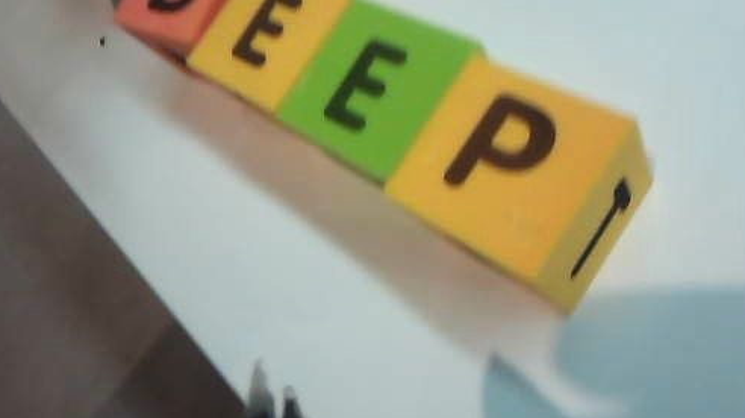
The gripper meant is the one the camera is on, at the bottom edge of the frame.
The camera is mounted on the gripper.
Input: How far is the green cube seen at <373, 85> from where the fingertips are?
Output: 13.1 cm
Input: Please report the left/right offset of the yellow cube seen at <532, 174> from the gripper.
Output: 5.7 cm to the right
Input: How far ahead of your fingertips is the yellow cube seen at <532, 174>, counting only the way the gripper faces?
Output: 8.7 cm
